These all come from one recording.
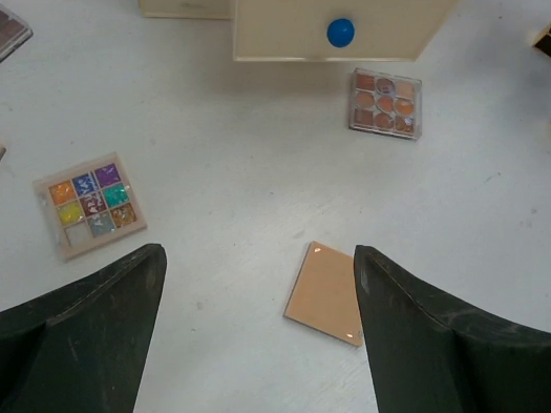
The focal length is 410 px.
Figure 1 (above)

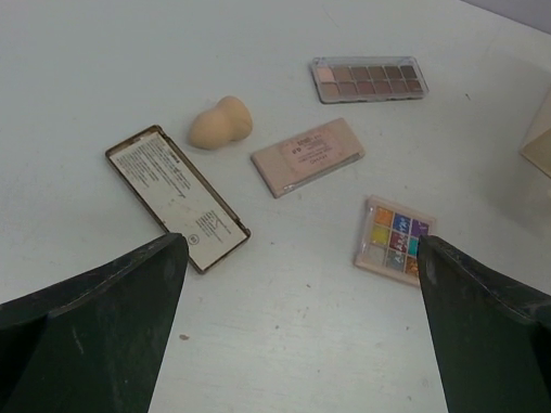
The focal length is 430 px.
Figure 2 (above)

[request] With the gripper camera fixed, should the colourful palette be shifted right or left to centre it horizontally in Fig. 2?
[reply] left
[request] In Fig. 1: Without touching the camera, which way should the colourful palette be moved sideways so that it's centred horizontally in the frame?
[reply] right
